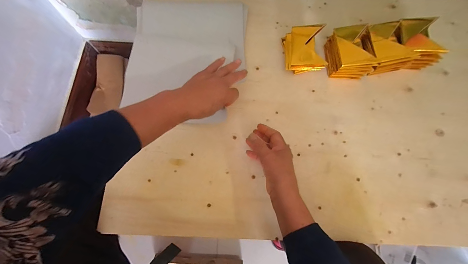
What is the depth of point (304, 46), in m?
0.426
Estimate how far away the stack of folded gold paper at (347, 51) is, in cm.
45.0
